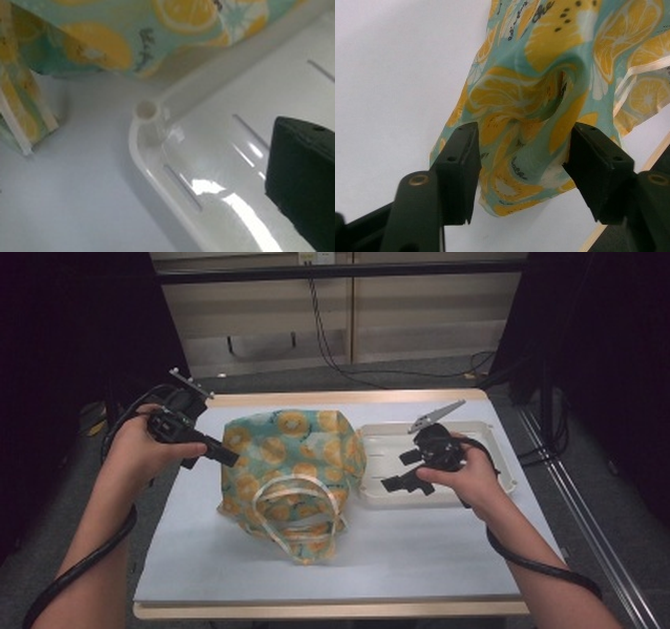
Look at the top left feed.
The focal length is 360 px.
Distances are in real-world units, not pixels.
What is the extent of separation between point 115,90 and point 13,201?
4.08 inches

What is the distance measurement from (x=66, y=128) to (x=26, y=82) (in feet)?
0.17

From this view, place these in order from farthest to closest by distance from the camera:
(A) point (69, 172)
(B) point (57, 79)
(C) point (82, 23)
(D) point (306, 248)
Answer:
(B) point (57, 79) > (A) point (69, 172) > (D) point (306, 248) > (C) point (82, 23)

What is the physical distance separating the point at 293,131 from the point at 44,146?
18.6 centimetres

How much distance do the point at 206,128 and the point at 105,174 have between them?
0.07 metres

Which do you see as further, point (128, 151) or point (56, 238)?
point (128, 151)

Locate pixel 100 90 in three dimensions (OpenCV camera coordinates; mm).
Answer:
(-49, -25, 253)

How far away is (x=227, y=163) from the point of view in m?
0.23

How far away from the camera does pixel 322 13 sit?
0.872 ft

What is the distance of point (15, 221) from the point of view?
0.716 feet

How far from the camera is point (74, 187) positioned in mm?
226

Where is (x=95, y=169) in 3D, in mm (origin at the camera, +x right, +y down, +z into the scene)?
(-47, 28, 230)

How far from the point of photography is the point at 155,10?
0.15 metres

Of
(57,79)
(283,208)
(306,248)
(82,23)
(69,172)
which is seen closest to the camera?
(283,208)

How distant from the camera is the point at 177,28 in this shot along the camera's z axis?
166 mm

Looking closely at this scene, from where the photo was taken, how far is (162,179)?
22.5cm

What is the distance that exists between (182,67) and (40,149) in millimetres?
115

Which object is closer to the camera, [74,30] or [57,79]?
[74,30]

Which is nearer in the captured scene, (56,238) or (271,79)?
(56,238)

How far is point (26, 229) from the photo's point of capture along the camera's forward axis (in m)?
0.22

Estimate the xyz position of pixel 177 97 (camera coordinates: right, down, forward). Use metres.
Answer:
(0.005, -0.017, 0.221)

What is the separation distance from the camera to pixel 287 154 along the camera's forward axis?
0.09 m

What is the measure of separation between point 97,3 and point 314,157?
10.1 cm
